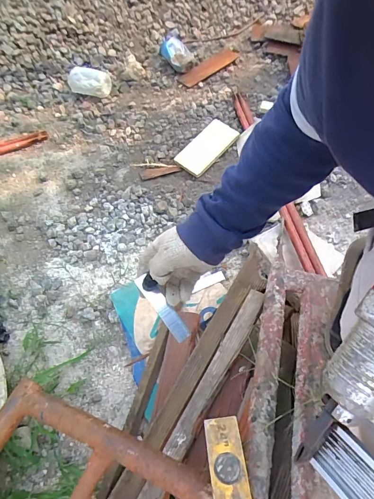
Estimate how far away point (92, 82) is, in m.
1.17
